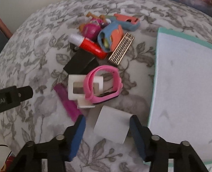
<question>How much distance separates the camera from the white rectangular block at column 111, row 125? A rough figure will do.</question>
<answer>It's roughly 13 cm from the lens.</answer>
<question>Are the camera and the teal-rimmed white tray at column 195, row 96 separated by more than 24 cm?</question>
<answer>nope</answer>
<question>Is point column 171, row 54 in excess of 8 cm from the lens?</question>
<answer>yep</answer>
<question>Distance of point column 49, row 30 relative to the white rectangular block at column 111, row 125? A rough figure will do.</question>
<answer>roughly 36 cm</answer>
